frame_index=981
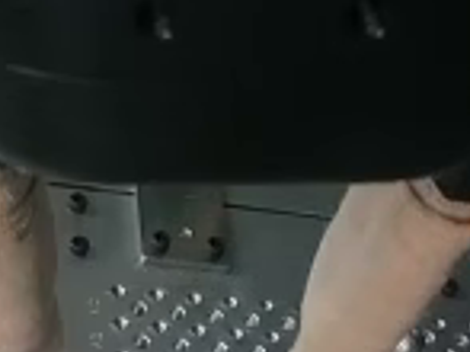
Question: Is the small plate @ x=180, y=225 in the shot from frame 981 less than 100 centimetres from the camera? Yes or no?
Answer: Yes

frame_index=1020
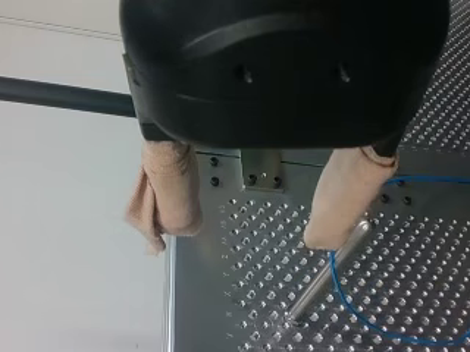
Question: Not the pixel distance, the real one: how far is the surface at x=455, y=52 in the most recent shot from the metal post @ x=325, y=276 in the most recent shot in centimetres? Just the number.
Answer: 68.2

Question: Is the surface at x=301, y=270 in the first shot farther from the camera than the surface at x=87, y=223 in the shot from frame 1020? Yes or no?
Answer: Yes

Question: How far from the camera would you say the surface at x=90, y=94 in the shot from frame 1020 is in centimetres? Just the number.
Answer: 58.4

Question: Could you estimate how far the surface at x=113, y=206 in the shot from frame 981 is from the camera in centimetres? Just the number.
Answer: 52.3

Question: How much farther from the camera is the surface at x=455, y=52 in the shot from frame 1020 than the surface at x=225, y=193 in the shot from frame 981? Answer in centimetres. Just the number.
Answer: 29.7

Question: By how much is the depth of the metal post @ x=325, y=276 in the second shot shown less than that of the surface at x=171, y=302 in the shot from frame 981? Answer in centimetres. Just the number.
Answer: 13.6

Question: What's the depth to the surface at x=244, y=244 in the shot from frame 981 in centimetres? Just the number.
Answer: 53.4

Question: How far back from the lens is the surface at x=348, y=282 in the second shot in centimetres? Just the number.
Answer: 45.7

